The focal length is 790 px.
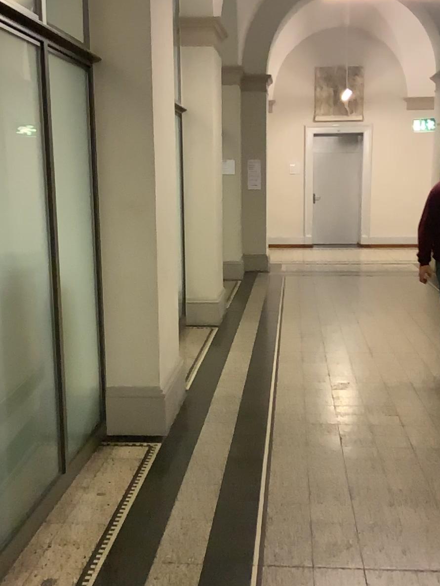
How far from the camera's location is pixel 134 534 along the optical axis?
3.44 m

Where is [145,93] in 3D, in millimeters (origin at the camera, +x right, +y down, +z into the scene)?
(-420, -1122, 4473)

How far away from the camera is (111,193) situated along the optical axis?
14.9ft

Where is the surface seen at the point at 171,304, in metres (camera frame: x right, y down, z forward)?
(-0.29, 0.07, 4.76)

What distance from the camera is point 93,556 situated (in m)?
3.22

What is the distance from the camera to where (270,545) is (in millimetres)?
3296

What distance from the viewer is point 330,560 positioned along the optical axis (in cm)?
315

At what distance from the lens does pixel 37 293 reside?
142 inches

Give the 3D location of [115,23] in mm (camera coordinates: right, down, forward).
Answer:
(-578, -1494, 4414)

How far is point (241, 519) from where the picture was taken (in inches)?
140

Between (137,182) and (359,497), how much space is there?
2.13m

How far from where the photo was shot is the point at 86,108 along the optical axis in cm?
447

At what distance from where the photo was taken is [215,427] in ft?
15.8

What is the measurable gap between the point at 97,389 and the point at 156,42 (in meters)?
2.06

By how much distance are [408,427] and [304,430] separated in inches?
25.3
